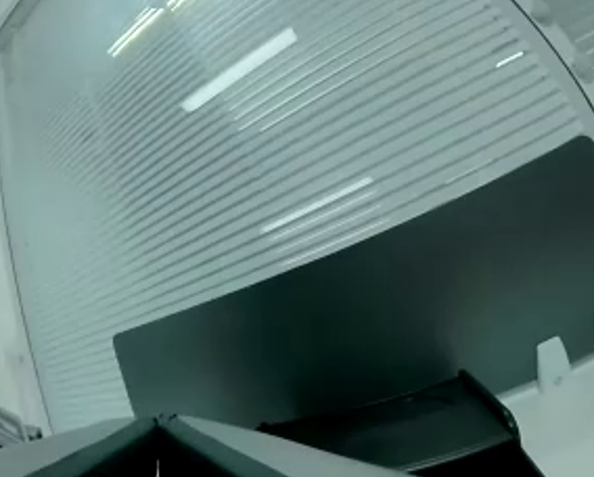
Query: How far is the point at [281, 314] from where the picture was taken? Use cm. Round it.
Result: 43 centimetres
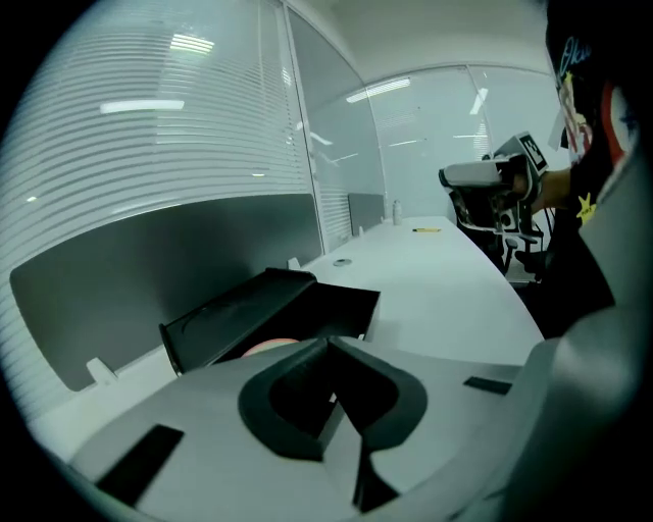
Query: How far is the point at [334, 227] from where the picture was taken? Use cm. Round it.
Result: 69 centimetres
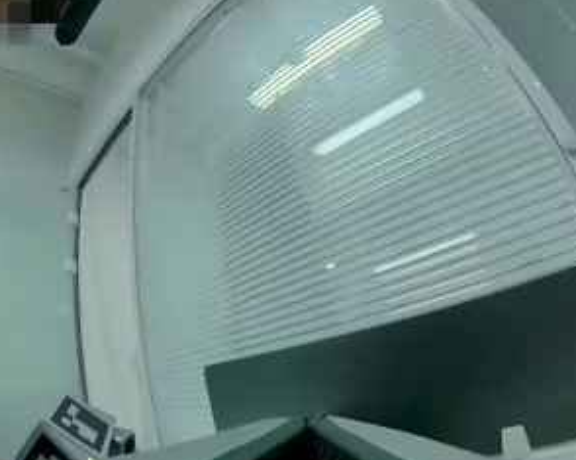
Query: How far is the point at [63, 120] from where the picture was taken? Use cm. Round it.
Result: 198 centimetres
